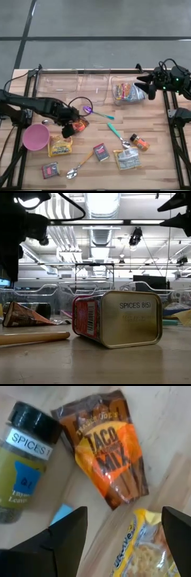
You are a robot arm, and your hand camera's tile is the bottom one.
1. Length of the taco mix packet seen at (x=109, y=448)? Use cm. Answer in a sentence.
The longest measurement of the taco mix packet seen at (x=109, y=448) is around 12.0 centimetres.
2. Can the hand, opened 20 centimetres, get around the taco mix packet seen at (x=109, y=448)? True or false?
True
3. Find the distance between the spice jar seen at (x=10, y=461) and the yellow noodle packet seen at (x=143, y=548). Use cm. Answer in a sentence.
The spice jar seen at (x=10, y=461) and the yellow noodle packet seen at (x=143, y=548) are 14.8 centimetres apart.
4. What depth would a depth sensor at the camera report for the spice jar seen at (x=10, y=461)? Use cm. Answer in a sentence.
The spice jar seen at (x=10, y=461) has a depth from the camera of 13.8 centimetres.
